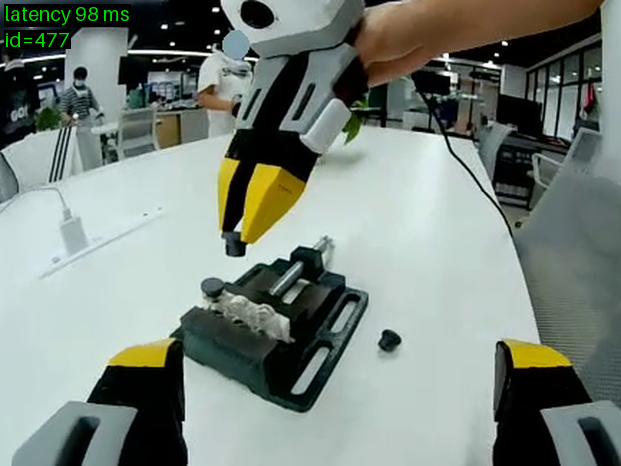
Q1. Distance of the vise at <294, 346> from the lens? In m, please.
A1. The camera is 0.226 m from the vise at <294, 346>.

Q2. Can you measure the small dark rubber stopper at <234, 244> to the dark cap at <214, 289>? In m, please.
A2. 0.056 m or so.

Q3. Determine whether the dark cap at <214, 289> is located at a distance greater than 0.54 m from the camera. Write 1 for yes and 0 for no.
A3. 0

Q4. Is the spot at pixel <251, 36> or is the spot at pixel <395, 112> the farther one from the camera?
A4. The spot at pixel <395, 112> is more distant.

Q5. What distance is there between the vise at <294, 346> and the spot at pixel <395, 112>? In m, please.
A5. Around 5.080 m, point to point.

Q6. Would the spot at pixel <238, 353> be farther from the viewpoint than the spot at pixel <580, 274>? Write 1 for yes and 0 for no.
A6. 0

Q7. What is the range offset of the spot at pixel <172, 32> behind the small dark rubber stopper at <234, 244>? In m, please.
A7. 4.545 m more distance.

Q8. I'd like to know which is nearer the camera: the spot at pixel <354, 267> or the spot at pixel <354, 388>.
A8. That would be the spot at pixel <354, 388>.

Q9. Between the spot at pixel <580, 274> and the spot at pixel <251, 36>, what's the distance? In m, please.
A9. It's about 0.405 m.

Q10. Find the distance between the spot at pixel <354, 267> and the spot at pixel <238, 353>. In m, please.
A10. Just about 0.214 m.

